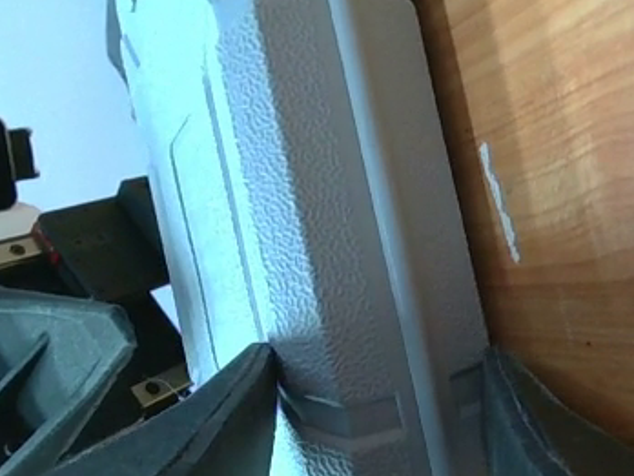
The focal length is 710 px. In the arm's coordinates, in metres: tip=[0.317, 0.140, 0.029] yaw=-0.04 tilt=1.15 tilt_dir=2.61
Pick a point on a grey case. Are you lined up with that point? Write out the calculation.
Grey case: at (276, 66)
Where the gripper would land if lowered vertically: (383, 364)
Error right in the picture ≈ -0.015 m
Error up in the picture ≈ 0.060 m
Picture right, in the arm's axes = (cos(yaw), sin(yaw)) = (cos(-0.04), sin(-0.04)) = (0.999, -0.040)
Picture up, in the arm's axes = (-sin(yaw), cos(yaw)) = (0.040, 0.999)
Move = error right · picture right + error up · picture up = -0.015 · (0.999, -0.040) + 0.060 · (0.040, 0.999) = (-0.013, 0.061) m
New position = tip + move = (0.317, 0.140) + (-0.013, 0.061) = (0.304, 0.201) m
Distance to move = √((-0.013)² + 0.061²) = 0.062 m
Lined up (within 0.02 m)? 0.062 ≥ 0.02, so no
